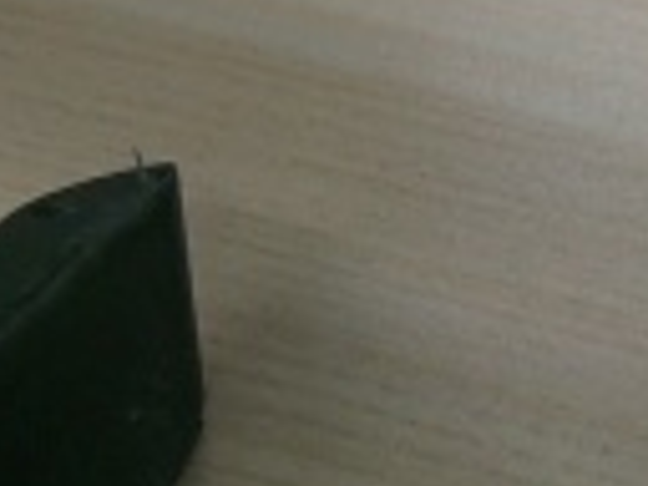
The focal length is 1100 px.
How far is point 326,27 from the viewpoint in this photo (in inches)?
4.68

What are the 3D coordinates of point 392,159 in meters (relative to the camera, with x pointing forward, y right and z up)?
(0.111, 0.007, 0.008)

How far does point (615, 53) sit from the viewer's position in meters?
0.110

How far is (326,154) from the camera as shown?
0.370ft

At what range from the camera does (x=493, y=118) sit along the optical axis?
11.0 centimetres

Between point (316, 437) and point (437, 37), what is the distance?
1.67 inches

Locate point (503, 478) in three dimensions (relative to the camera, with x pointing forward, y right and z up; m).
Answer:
(0.097, 0.016, -0.020)

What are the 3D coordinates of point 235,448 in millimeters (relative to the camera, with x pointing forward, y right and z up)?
(103, -7, -18)

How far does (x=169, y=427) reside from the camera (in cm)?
8.1

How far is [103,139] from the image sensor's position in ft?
0.390

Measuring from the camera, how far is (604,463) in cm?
9.5

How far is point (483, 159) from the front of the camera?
4.28 inches

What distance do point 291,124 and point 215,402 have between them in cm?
2.8

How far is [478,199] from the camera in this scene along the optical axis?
107mm
